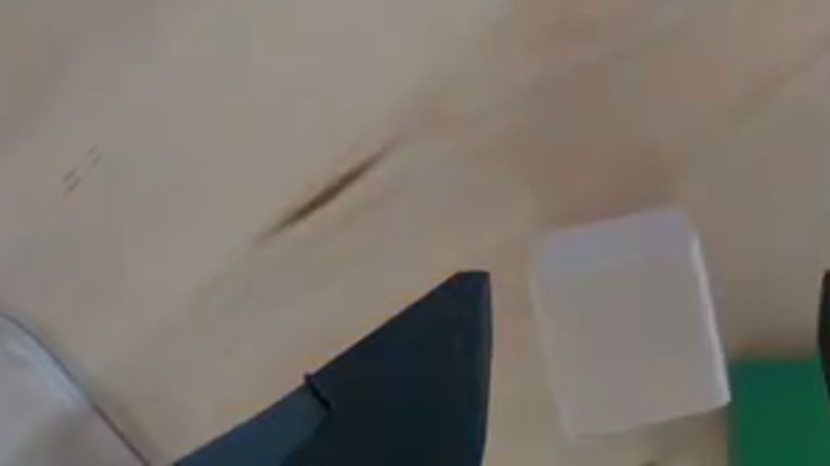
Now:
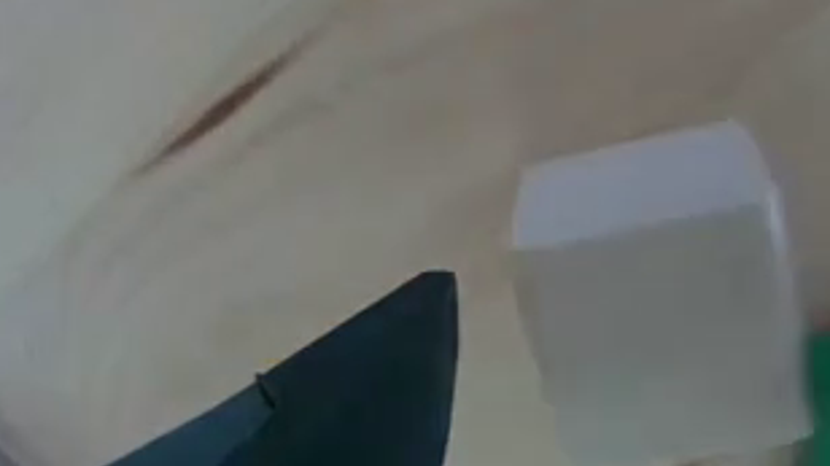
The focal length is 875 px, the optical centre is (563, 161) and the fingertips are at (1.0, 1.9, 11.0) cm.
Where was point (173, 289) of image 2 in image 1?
[281, 323]
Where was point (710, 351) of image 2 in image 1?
[656, 352]
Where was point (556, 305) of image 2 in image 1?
[554, 317]
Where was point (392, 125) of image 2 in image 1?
[443, 205]
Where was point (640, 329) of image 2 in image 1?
[609, 335]
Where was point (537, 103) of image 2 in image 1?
[542, 192]
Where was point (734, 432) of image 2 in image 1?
[674, 399]
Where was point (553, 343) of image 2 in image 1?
[553, 343]
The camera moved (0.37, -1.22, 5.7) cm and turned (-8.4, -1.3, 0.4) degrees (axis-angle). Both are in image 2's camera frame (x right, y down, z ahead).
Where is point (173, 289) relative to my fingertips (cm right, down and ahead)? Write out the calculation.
Match in image 1: (281, 323)
Lens distortion: small
Without the rotation = (281, 323) rotated by (8.4, 1.3, -0.4) degrees = (308, 194)
Parallax in x = 308 − 173 = 135 px
Pixels from centre = 308 − 563 = -255 px
Depth = (focal length × move right − pixels from centre × move ahead) ÷ parallax = (875 × 0.37 − (-255) × 5.7) ÷ 135 = (323.75 − (-1453.5)) ÷ 135 = 1777.25 ÷ 135 = 13.2 cm
Right of the camera = (x − centre x) × depth ÷ focal length = (173 − 563) × 13.2 ÷ 875 = -5.9 cm
Down from the camera = (y − centre y) × depth ÷ focal length = (289 − 161) × 13.2 ÷ 875 = 1.9 cm
From the fingertips = (right, down, depth) − fingertips = (-5.9, 1.9, 13.2) − (1.0, 1.9, 11.0) = (-6.9, 0.0, 2.2) cm
Between the fingers? no
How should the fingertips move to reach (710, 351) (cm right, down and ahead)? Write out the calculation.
Match in image 1: (656, 352)
Lens distortion: small
Without the rotation = (656, 352) rotated by (8.4, 1.3, -0.4) degrees = (675, 220)
Parallax in y = 220 − 351 = -131 px
Pixels from centre = 220 − 161 = 59 px
Depth = (focal length × move down − pixels from centre × move ahead) ÷ parallax = (875 × (-1.22) − 59 × 5.7) ÷ (-131) = (-1067.5 − 336.3) ÷ (-131) = -1403.8 ÷ (-131) = 10.7 cm
Right of the camera = (x − centre x) × depth ÷ focal length = (710 − 563) × 10.7 ÷ 875 = 1.8 cm
Down from the camera = (y − centre y) × depth ÷ focal length = (351 − 161) × 10.7 ÷ 875 = 2.3 cm
From the fingertips = (right, down, depth) − fingertips = (1.8, 2.3, 10.7) − (1.0, 1.9, 11.0) = (0.8, 0.4, -0.3) cm
Between the fingers? yes
